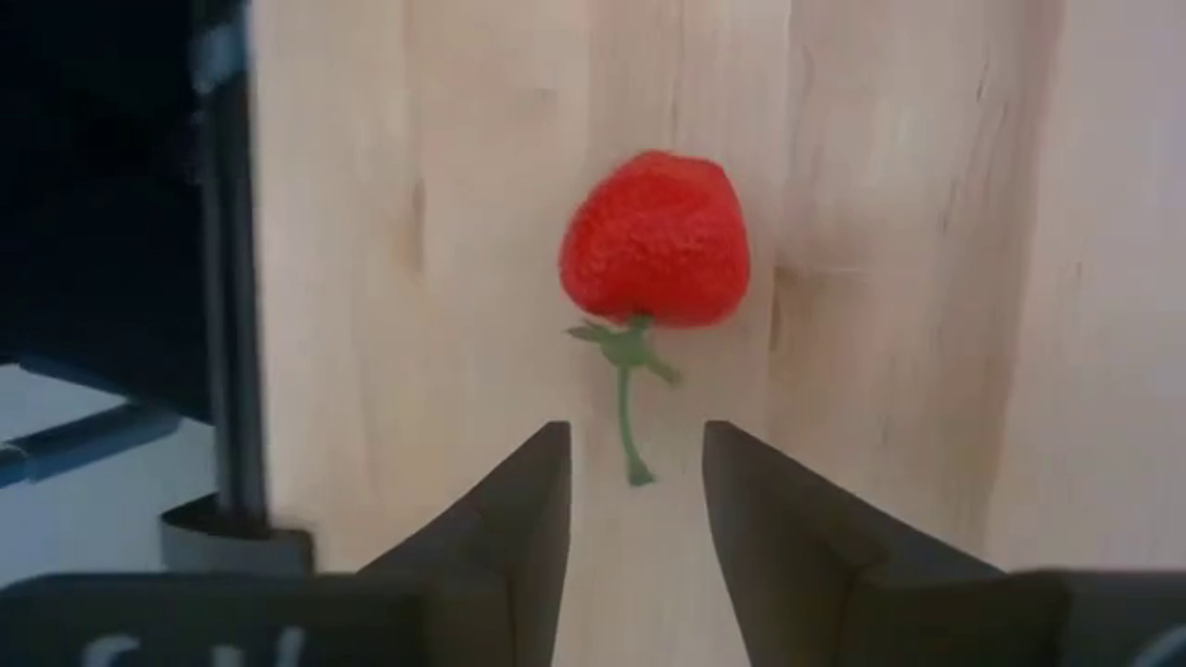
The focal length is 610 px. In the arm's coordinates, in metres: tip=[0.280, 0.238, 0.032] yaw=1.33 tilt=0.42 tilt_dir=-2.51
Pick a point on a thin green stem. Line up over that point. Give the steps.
Thin green stem: pixel (625, 402)
Spot straight below the gripper: (689, 397)
Gap right in the image ≈ -0.017 m
Gap up in the image ≈ -0.003 m
Image right, in the arm's axes = (cos(yaw), sin(yaw)) = (cos(1.33), sin(1.33)) = (0.238, 0.971)
Image up, in the arm's axes = (-sin(yaw), cos(yaw)) = (-0.971, 0.238)
Move = gap right × image right + gap up × image up = -0.017 × (0.238, 0.971) + (-0.003) × (-0.971, 0.238) = (-0.001, -0.017) m
Target = tip + move = (0.280, 0.238) + (-0.001, -0.017) = (0.279, 0.221) m
Distance to move = √((-0.001)² + (-0.017)²) = 0.017 m
Lined up already (within 0.02 m)? 0.017 < 0.02, so yes
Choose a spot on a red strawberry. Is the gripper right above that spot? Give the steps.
Red strawberry: pixel (656, 241)
Spot straight below the gripper: (689, 397)
Gap right in the image ≈ -0.003 m
Gap up in the image ≈ 0.035 m
Image right, in the arm's axes = (cos(yaw), sin(yaw)) = (cos(1.33), sin(1.33)) = (0.238, 0.971)
Image up, in the arm's axes = (-sin(yaw), cos(yaw)) = (-0.971, 0.238)
Move = gap right × image right + gap up × image up = -0.003 × (0.238, 0.971) + 0.035 × (-0.971, 0.238) = (-0.035, 0.005) m
Target = tip + move = (0.280, 0.238) + (-0.035, 0.005) = (0.245, 0.243) m
Distance to move = √((-0.035)² + 0.005²) = 0.035 m
Lined up (within 0.02 m)? 0.035 ≥ 0.02, so no
